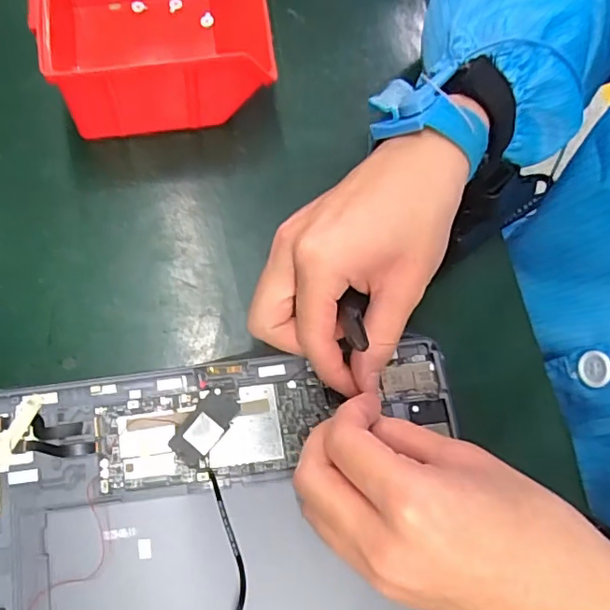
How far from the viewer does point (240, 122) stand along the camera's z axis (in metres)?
0.362

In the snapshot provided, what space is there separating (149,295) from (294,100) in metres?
0.167

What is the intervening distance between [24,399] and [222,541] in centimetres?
12.6

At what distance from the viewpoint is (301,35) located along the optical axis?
15.69 inches

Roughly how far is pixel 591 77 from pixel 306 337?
0.759 feet

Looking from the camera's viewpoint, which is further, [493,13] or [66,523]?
[493,13]

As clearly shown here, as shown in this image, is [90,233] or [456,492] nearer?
[456,492]

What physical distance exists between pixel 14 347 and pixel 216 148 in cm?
17.9

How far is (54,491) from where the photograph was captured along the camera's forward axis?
0.254m

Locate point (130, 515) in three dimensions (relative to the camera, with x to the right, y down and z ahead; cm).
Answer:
(-8.9, 10.7, 25.8)

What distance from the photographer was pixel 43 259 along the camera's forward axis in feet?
1.038

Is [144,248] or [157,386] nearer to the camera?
[157,386]

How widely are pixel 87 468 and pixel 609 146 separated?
1.063ft

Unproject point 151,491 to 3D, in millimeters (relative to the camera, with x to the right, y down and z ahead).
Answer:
(-79, 96, 262)

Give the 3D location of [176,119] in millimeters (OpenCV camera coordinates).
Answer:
(-85, -117, 341)

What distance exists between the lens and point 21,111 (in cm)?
35.1

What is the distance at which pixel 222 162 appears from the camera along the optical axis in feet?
1.162

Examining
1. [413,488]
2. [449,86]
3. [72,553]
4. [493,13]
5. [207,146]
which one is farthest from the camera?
[207,146]

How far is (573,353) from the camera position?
1.100ft

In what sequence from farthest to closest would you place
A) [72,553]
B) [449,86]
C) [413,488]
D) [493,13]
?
[493,13] > [449,86] > [72,553] > [413,488]

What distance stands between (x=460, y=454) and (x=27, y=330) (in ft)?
0.796

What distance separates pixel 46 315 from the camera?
1.001 feet

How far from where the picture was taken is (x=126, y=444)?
0.265m
